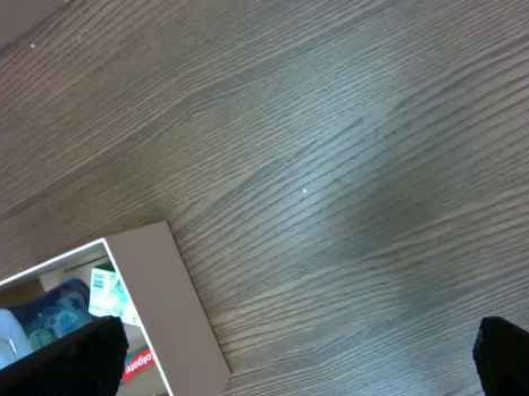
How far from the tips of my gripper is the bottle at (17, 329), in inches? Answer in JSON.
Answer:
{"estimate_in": 13.9}
